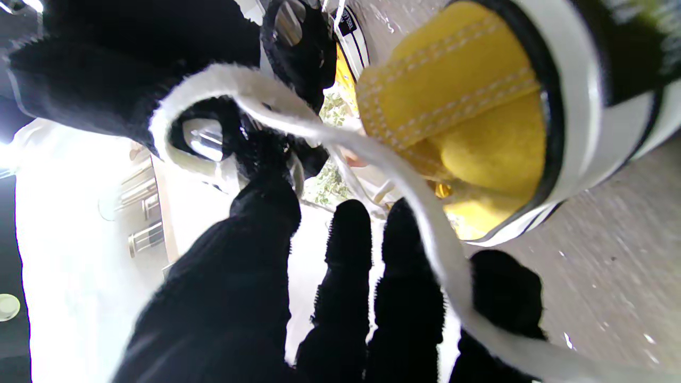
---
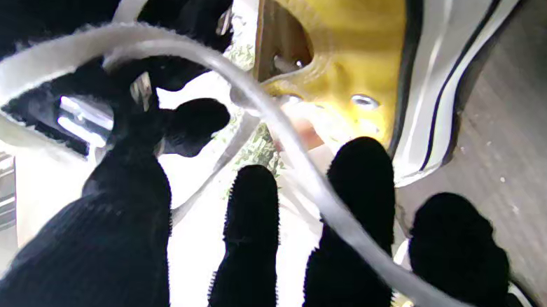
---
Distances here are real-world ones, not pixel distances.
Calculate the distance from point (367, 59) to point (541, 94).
0.046 m

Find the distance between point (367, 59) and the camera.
0.100 m

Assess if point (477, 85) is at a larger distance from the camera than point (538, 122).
yep

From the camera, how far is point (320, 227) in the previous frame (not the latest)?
0.594 m

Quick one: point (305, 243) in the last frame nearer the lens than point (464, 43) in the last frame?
nope

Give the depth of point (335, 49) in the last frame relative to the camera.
0.096 m

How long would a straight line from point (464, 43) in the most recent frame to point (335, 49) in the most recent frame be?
0.032 m

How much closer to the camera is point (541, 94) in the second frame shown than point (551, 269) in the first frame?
0.065 m

